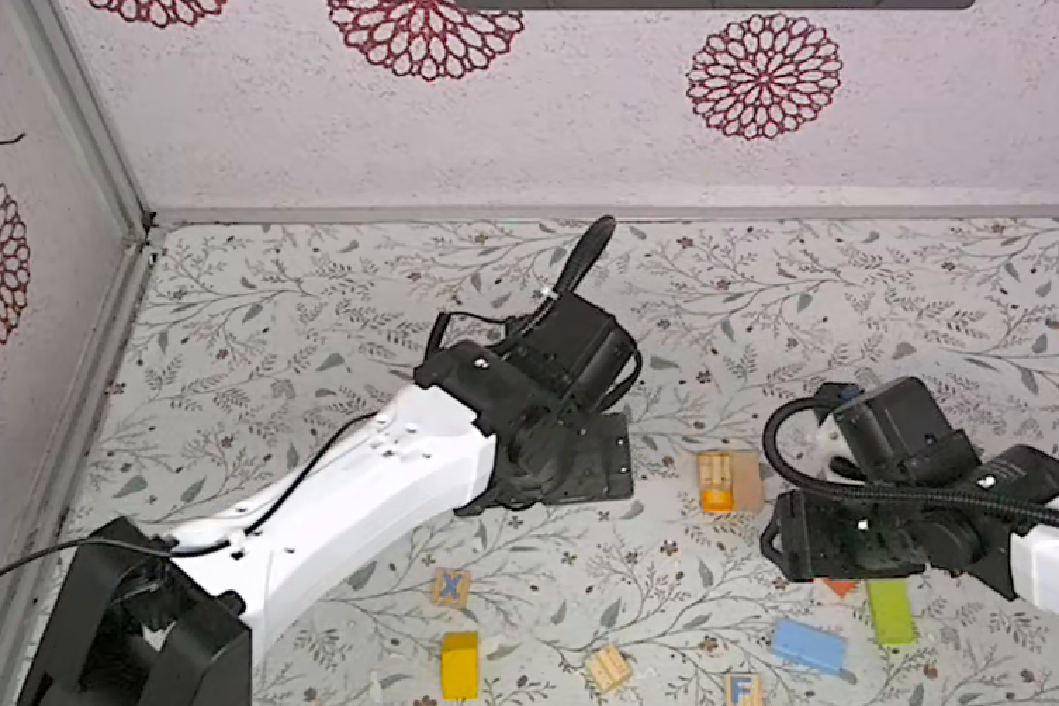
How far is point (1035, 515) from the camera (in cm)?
57.6
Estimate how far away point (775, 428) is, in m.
0.75
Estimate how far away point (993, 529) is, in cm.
58.8
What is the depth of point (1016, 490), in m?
0.61
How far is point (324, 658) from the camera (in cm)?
90.1
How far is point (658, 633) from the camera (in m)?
0.92
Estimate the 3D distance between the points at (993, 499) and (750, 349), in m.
0.53
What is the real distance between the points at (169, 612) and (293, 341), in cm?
65.0
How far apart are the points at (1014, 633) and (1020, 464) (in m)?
0.37
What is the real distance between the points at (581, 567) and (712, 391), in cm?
23.6
